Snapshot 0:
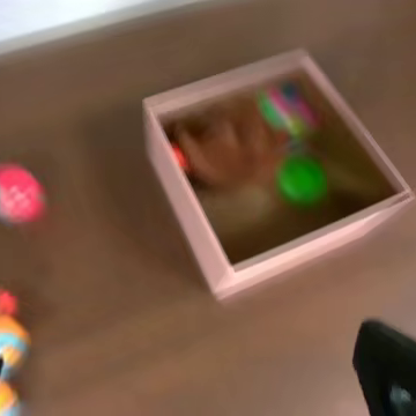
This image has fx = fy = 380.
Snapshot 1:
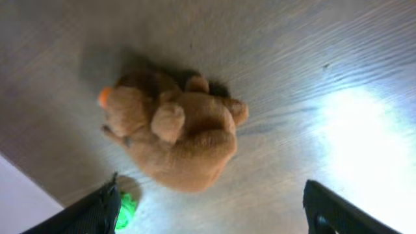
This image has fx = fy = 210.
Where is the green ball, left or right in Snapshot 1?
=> Left
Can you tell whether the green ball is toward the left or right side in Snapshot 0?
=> Right
